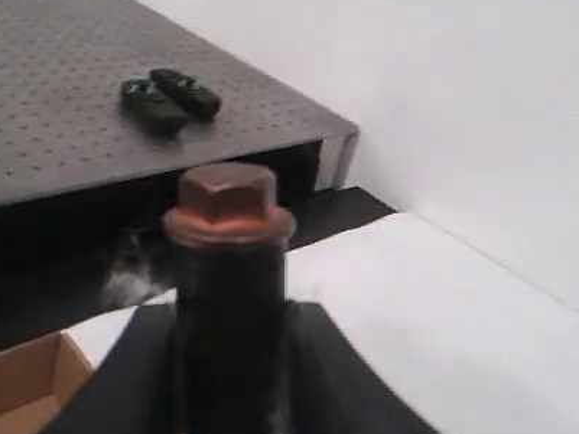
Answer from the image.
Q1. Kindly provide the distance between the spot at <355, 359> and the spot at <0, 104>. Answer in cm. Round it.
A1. 63cm.

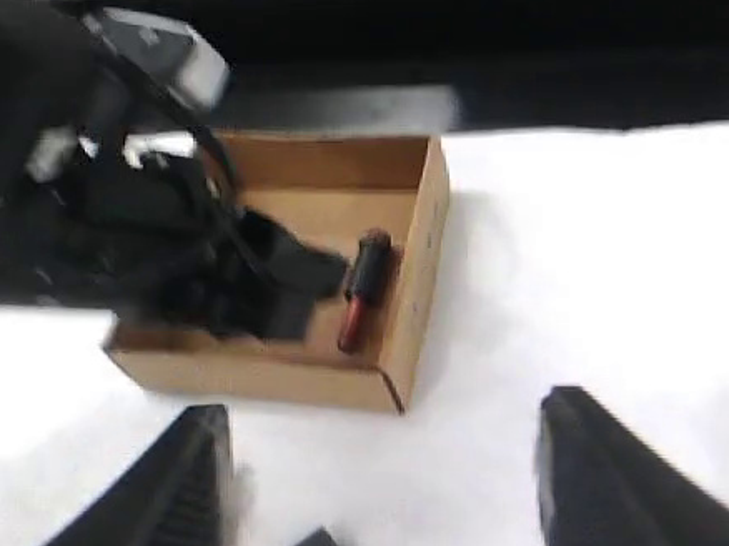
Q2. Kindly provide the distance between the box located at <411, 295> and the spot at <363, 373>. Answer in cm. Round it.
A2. 5cm.

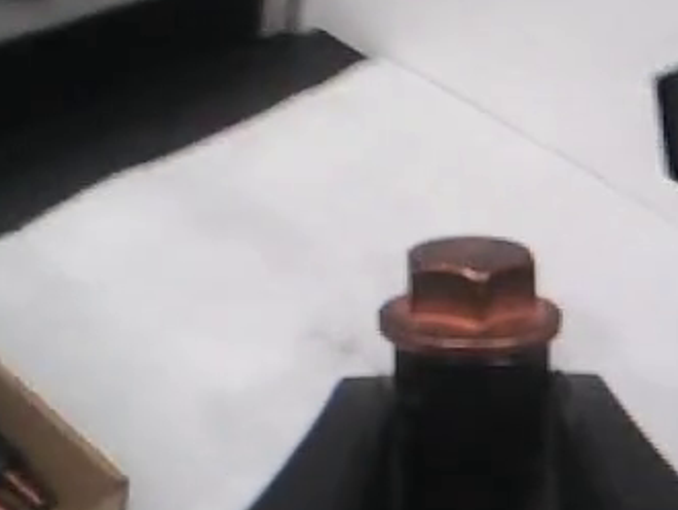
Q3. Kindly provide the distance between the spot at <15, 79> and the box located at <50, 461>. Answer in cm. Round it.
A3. 29cm.

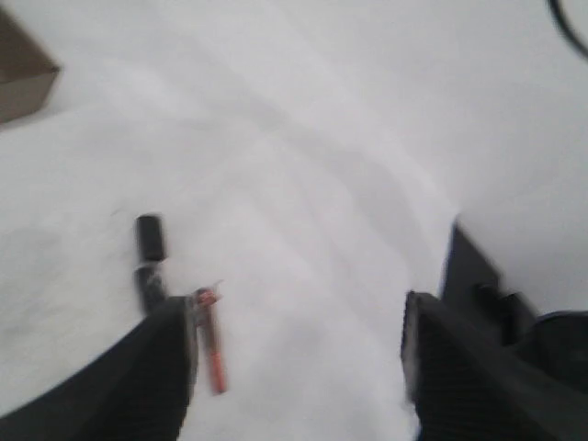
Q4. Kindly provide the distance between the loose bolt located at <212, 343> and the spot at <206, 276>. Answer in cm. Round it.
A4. 6cm.

